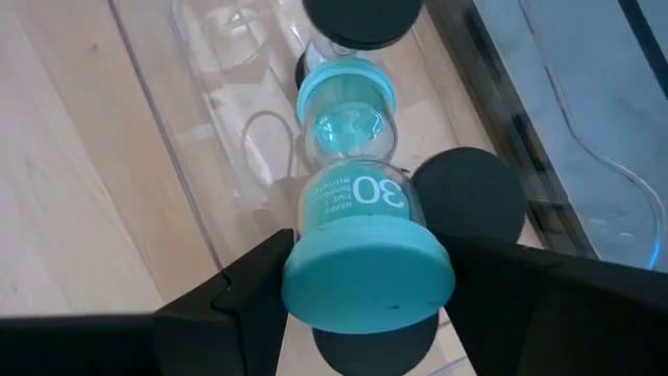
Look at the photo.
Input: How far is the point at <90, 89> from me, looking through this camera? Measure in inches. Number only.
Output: 8.1
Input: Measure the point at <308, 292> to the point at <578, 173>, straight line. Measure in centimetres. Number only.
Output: 24.2
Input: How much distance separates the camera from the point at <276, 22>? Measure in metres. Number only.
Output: 0.221
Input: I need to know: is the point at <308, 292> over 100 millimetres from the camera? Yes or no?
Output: No.
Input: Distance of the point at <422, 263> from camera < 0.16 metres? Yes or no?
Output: Yes.
